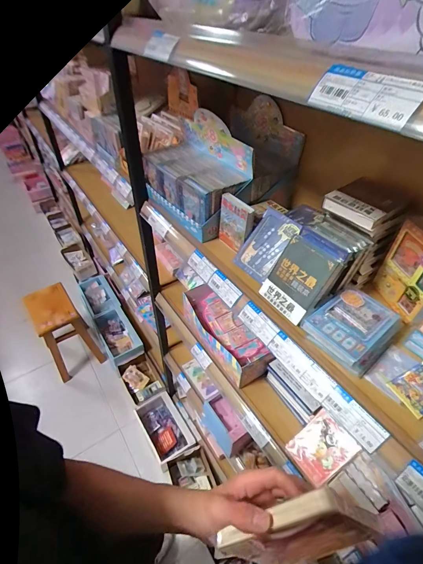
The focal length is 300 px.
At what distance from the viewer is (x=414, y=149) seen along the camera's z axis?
511 millimetres

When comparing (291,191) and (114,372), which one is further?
(114,372)

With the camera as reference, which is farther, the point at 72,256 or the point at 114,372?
the point at 72,256

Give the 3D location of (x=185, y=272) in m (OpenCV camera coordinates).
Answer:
(-0.091, -0.034, 1.039)

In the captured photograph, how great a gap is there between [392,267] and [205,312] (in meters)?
0.494

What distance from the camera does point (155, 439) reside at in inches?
58.02

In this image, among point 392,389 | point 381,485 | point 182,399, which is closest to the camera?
point 392,389

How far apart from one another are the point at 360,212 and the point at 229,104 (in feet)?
1.648

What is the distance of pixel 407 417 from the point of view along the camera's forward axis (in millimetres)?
390

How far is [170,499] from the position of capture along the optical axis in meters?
0.368

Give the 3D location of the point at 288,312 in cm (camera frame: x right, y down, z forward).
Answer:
(12.7, 5.0, 48.9)

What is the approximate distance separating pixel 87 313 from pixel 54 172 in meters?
1.373

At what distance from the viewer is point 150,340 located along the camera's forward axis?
66.34 inches

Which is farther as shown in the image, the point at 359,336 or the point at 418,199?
the point at 418,199

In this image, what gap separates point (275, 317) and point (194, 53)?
0.404 metres

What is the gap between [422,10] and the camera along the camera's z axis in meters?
0.226

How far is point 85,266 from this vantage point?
2.211 meters

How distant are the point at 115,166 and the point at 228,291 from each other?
63.1 centimetres

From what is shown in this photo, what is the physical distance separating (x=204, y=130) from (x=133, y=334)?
133.7 cm

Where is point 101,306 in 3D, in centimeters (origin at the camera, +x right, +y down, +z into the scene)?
(-69.8, 15.4, 189.0)

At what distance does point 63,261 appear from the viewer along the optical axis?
232.7cm

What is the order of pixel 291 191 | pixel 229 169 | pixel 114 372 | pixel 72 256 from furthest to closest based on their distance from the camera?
pixel 72 256 → pixel 114 372 → pixel 291 191 → pixel 229 169

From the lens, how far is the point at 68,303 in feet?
5.334
